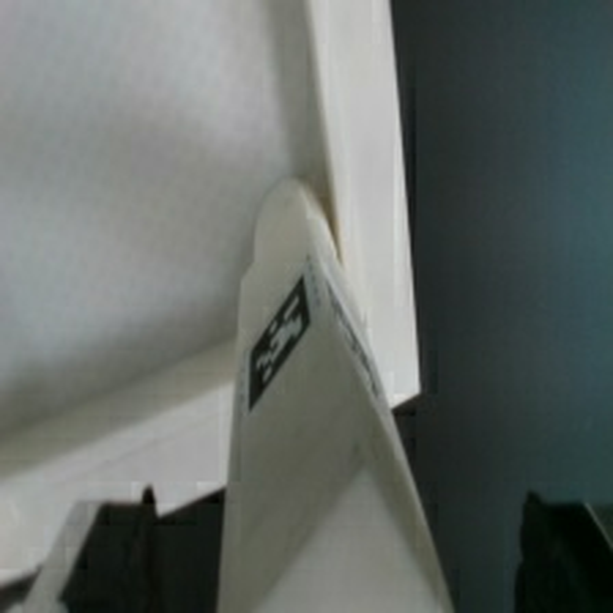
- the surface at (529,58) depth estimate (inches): 7.7
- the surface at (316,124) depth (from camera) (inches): 7.4
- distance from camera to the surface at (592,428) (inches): 9.7
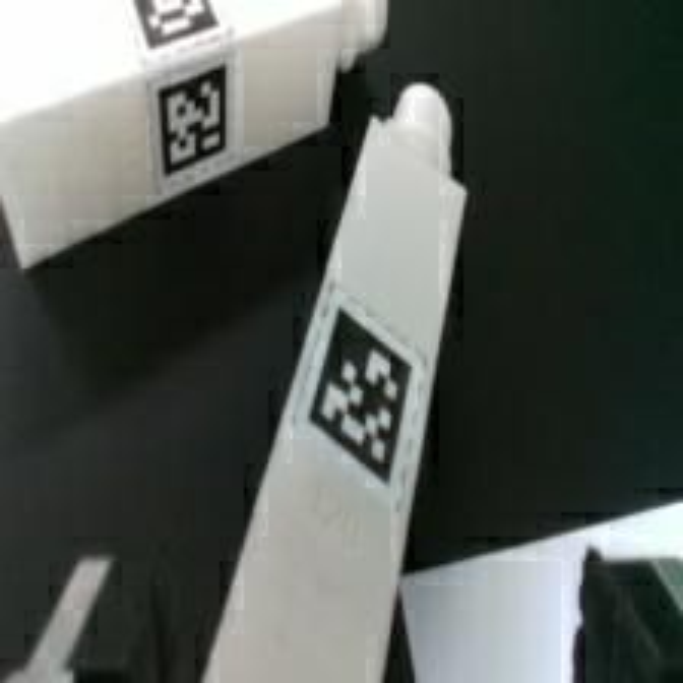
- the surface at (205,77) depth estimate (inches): 5.5
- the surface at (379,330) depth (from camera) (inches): 4.7
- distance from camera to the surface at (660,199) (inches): 8.5
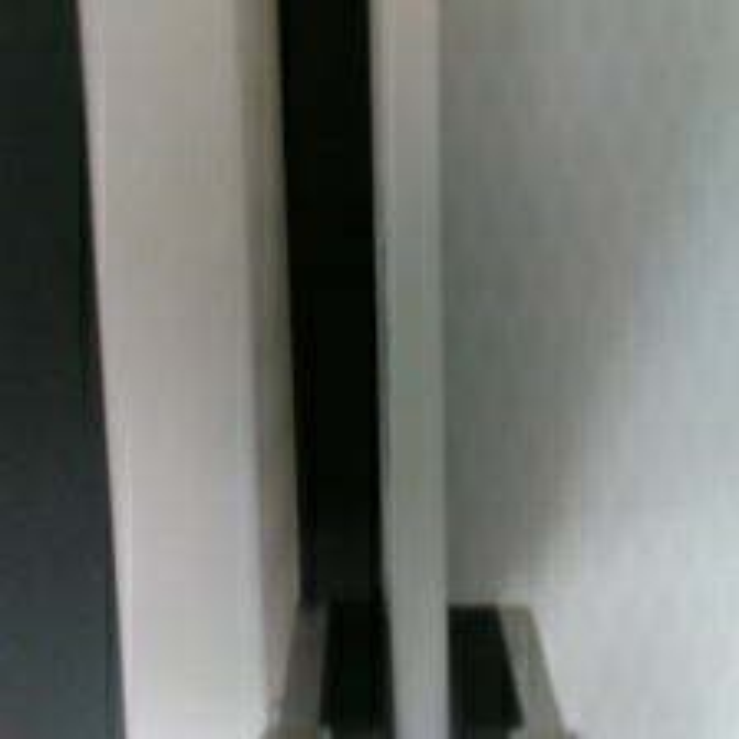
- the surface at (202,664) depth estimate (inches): 3.0
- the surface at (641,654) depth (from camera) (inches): 3.2
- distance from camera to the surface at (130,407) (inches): 2.9
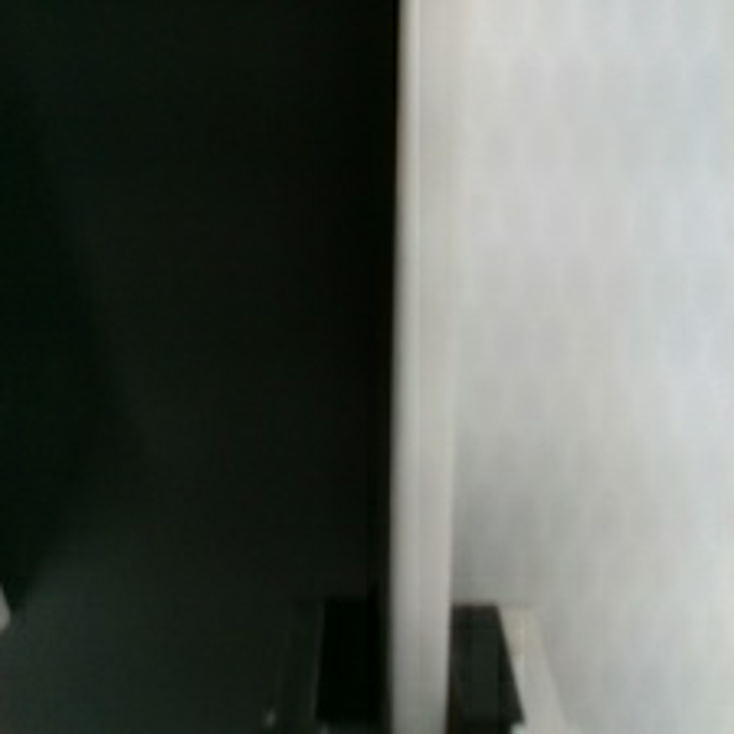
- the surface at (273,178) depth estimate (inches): 3.6
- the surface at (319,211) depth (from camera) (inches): 3.6
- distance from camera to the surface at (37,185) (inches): 3.7
